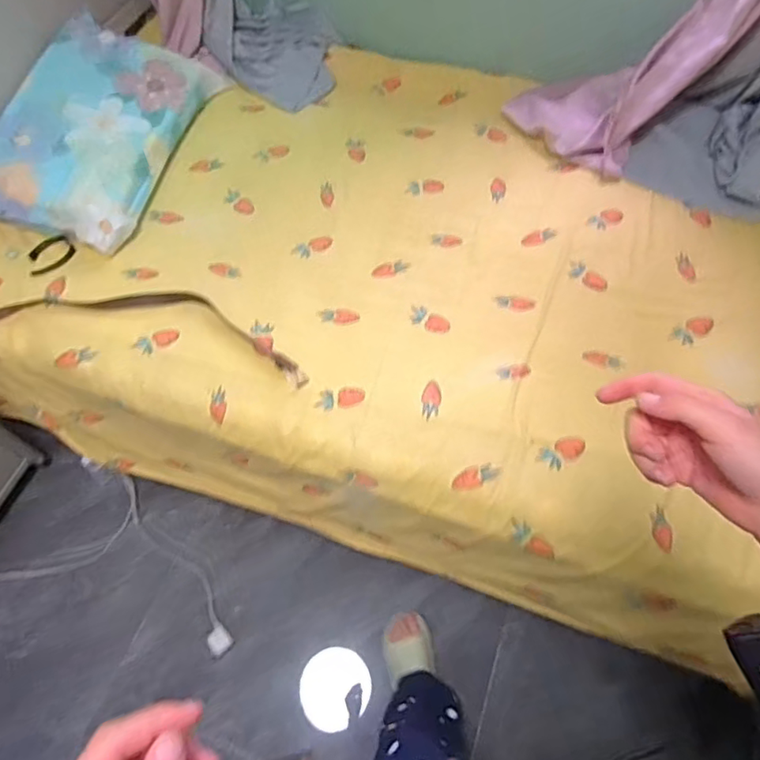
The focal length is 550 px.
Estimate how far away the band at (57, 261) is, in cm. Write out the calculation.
Opposite edges: (29, 274), (75, 246)
Actual span ≈ 11.7 cm
Apparent span = sqrt((75 - 29)^2 + (274 - 246)^2) = 54 px
Depth = focal length * actual span / apparent span = 550 * 11.7 / 54 = 119.2 cm
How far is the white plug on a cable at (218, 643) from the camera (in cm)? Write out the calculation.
Opposite edges: (209, 650), (230, 633)
Actual span ≈ 6.3 cm
Apparent span = sqrt((230 - 209)^2 + (650 - 633)^2) = 27 px
Depth = focal length * actual span / apparent span = 550 * 6.3 / 27 = 128.3 cm
